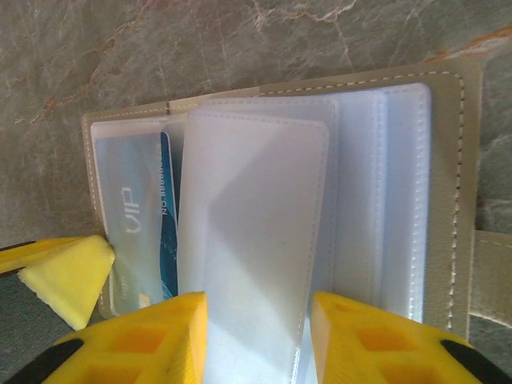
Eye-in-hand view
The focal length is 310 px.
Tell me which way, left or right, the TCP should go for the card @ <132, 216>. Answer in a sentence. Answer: The card @ <132, 216> lies to the gripper's left.
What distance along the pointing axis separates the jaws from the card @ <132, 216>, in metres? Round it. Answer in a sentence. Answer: The gripper's remaining advance to be level with the card @ <132, 216> is 0.05 meters.
